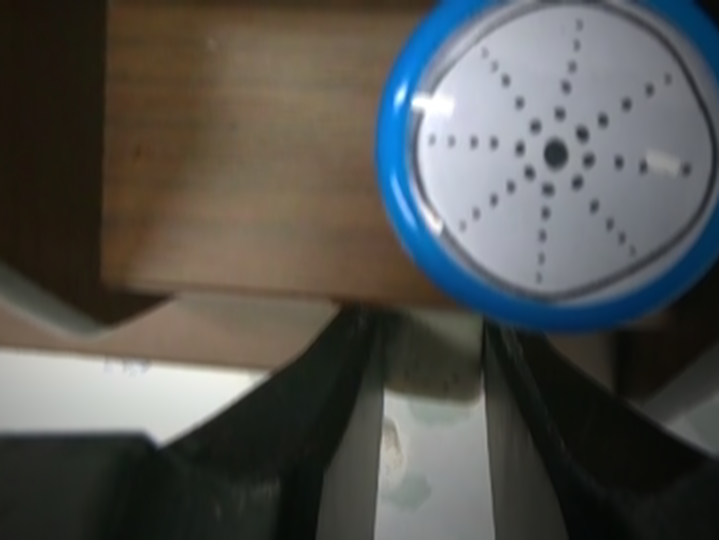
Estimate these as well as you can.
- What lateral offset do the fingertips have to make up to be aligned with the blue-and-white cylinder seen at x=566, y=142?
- Right: 0.5 inches.
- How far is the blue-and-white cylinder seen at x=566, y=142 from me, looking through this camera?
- 2.8 inches.
